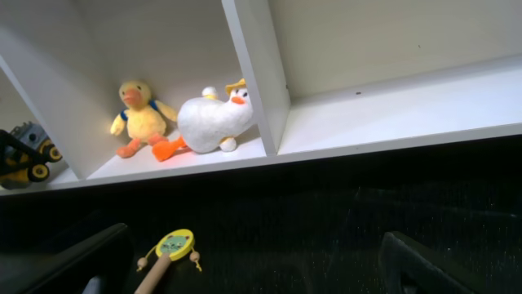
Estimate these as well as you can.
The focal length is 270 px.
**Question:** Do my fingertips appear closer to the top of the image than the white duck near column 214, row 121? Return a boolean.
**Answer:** False.

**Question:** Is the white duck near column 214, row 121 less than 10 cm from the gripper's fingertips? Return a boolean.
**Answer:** False

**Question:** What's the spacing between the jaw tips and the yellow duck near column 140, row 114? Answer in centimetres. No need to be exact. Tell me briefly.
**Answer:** 36 cm from the fingertips.

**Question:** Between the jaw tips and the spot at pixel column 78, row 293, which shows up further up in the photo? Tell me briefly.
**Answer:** The jaw tips are further up in the photo.

